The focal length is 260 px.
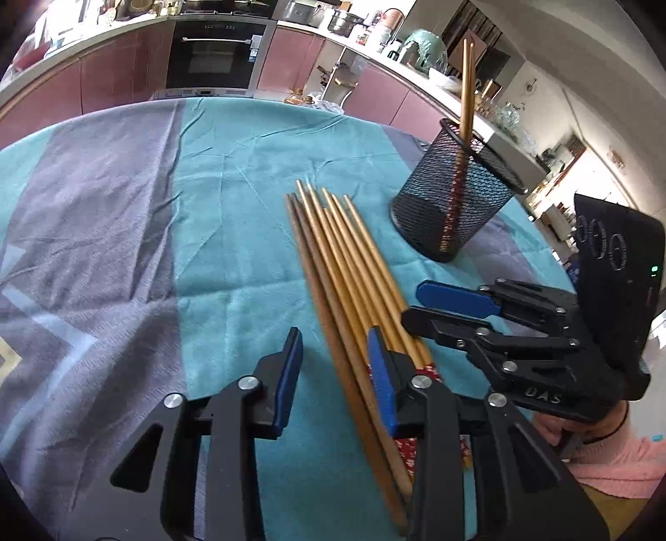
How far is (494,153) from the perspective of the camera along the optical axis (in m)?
0.179

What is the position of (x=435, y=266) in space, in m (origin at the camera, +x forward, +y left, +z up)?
(0.196, -0.081, 0.002)

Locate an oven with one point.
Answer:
(217, 54)

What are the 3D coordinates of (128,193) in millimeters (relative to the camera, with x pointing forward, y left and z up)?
(123, 137, 50)

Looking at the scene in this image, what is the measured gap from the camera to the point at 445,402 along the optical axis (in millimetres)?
65

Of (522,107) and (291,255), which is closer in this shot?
(291,255)

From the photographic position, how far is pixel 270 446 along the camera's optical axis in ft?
0.286

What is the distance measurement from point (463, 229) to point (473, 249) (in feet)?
0.260

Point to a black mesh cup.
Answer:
(454, 200)

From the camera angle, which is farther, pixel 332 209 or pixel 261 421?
pixel 332 209

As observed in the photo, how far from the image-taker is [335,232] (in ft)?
0.565

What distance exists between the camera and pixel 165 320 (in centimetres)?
9.9

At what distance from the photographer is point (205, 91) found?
155.1 cm

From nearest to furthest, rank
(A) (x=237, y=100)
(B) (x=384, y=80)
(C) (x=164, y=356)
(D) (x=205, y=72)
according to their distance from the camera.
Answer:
(C) (x=164, y=356), (A) (x=237, y=100), (B) (x=384, y=80), (D) (x=205, y=72)

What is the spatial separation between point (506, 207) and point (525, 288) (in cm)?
30.4

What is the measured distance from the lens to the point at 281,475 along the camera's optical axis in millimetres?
81

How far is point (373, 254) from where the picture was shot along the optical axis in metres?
0.173

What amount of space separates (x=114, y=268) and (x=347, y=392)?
0.137 metres

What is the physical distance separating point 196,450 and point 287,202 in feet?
0.510
